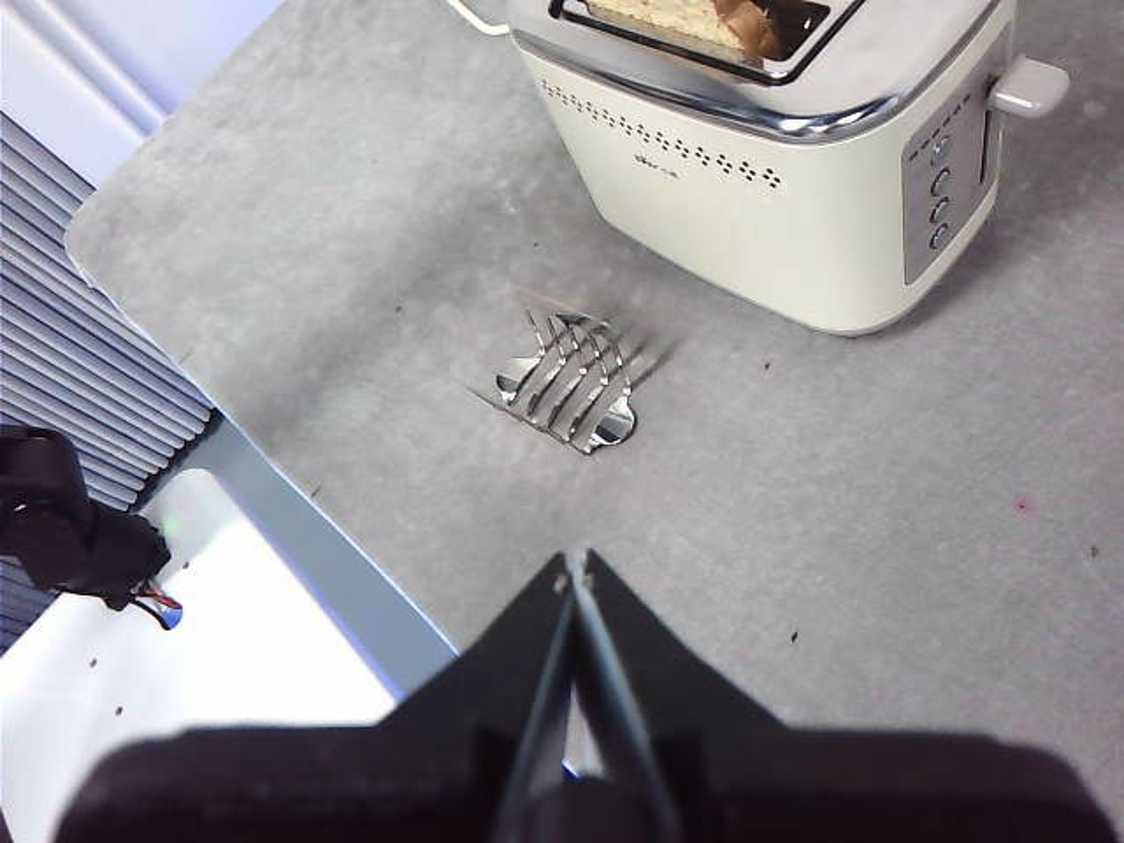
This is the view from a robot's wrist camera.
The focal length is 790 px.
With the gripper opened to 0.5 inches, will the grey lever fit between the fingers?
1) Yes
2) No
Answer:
2) No
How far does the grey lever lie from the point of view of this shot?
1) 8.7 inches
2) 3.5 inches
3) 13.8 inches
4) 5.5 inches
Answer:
3) 13.8 inches
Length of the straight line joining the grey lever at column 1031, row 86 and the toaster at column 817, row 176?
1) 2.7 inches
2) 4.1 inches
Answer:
2) 4.1 inches
